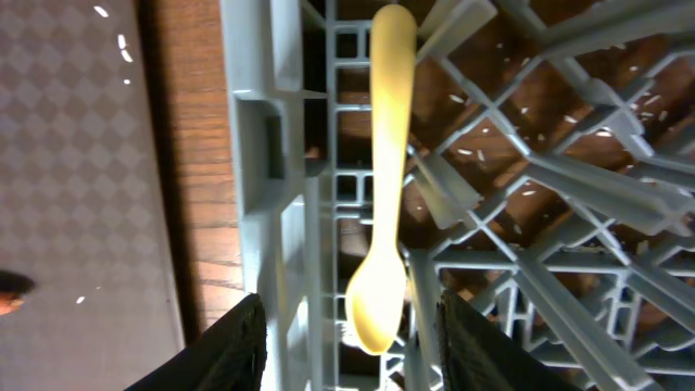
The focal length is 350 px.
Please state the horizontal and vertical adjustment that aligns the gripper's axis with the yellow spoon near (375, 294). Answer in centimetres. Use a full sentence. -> It's 1.4 centimetres to the right and 4.2 centimetres down in the gripper's frame.
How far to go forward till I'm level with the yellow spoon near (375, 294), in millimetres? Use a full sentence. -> Ignoring sideways offset, the yellow spoon near (375, 294) is ahead of the fingertips along the tool axis by 60 millimetres.
